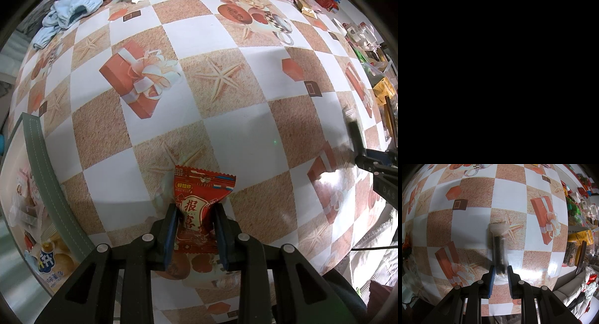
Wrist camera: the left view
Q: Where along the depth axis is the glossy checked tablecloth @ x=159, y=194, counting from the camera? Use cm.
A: Around 11.5 centimeters.
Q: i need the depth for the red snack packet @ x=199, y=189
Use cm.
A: Around 10.4 centimeters.
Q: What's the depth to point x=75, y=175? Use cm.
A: Around 11.5 centimeters.
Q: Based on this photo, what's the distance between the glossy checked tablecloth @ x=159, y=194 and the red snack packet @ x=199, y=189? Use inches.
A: Around 1.3 inches.
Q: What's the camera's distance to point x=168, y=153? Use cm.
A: Around 11.3 centimeters.
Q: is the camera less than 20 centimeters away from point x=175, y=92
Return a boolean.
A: True
